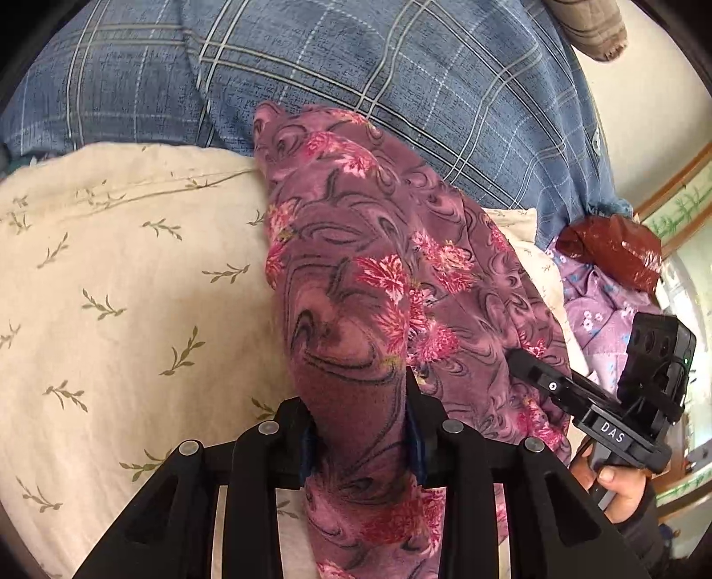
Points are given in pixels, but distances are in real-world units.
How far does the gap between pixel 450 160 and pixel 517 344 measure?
0.19m

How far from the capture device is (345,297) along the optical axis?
0.08m

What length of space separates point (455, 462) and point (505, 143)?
34.8cm

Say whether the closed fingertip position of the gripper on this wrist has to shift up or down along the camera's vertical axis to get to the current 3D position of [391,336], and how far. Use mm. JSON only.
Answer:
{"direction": "up", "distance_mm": 23}

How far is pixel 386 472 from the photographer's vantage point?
76 mm

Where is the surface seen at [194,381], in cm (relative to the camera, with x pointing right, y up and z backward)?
(-6.8, -3.5, -9.8)

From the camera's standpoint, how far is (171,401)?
8.8cm

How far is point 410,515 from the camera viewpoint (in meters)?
0.07

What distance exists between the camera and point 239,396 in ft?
0.34

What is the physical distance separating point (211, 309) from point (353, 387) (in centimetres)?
7.9

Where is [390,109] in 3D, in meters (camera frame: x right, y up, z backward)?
(0.028, 0.153, -0.187)

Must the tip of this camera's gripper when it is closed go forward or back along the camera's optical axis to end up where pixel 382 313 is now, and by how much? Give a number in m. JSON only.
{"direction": "back", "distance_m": 0.046}

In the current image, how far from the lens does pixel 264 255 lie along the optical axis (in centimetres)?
14.8

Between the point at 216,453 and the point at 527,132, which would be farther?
the point at 527,132

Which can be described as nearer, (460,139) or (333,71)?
(333,71)

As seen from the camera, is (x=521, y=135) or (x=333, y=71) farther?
(x=521, y=135)

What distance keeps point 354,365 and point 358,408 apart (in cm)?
1.3

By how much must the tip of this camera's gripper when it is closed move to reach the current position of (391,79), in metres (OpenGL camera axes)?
(0.029, 0.208, -0.038)

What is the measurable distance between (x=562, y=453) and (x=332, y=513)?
0.19m

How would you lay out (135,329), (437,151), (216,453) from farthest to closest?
(437,151) > (135,329) > (216,453)

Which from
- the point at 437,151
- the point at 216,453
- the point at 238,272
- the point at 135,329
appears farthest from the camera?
the point at 437,151

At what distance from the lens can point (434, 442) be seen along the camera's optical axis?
0.232ft

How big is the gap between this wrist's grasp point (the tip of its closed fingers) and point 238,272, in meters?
0.08

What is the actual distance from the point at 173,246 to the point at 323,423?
0.11m

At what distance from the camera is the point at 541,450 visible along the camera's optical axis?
58mm

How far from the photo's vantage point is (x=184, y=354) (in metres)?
0.10

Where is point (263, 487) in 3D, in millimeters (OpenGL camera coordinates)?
(-22, -45, -51)
